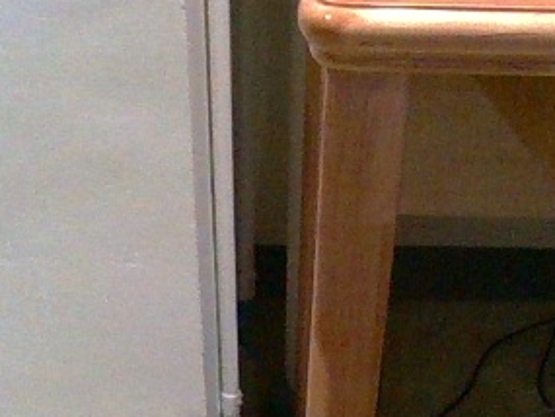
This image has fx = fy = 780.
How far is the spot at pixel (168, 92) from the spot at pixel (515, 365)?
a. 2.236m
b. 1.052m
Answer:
b
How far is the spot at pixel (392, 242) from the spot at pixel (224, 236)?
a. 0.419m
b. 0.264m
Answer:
a
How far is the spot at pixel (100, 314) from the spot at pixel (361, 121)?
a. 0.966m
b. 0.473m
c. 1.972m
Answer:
b
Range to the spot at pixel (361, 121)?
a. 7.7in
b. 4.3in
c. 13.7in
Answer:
c
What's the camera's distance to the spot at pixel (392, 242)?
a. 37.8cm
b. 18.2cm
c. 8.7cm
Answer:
a
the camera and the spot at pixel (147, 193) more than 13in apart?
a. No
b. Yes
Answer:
b
